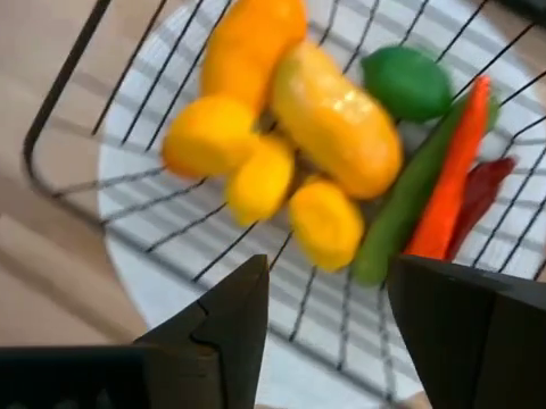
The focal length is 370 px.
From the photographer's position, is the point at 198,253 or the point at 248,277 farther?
the point at 198,253

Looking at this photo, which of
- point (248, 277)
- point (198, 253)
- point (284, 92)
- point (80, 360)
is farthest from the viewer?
point (198, 253)

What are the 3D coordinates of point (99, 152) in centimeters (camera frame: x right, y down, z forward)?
(-15.1, -4.5, 33.1)

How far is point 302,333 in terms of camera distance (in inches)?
12.22

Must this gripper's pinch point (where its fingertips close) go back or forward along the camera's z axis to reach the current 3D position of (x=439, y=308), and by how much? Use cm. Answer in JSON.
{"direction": "back", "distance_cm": 3.5}

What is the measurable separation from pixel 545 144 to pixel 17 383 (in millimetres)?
353

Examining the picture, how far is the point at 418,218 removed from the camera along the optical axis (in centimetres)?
25.7

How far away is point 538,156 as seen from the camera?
0.930 feet

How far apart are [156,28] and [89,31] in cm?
14.4

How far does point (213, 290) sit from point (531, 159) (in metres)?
0.306

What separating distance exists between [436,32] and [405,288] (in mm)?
276

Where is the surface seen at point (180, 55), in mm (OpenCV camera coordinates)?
(-79, -128, 321)

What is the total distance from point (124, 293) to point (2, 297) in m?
0.115

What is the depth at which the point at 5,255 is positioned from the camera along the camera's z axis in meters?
0.344

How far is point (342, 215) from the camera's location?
0.843 ft

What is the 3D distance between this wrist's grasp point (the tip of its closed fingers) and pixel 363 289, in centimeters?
21.0

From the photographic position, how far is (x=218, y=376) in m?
0.057

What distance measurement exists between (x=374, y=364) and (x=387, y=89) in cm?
22.1

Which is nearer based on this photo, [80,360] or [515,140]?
[80,360]

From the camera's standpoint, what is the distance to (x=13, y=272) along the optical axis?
343 millimetres

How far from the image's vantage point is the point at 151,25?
1.066 ft

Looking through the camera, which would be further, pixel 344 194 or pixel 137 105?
pixel 137 105

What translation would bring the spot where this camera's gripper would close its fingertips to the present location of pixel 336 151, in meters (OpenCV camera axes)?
(0.026, -0.055, 0.140)

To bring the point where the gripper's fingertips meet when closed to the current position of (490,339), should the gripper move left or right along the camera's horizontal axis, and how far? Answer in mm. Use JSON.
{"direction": "right", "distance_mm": 18}

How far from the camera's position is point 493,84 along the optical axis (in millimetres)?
285

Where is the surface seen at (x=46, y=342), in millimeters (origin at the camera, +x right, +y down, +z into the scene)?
(-204, 124, 341)

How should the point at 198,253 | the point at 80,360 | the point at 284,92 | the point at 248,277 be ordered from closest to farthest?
the point at 80,360, the point at 248,277, the point at 284,92, the point at 198,253
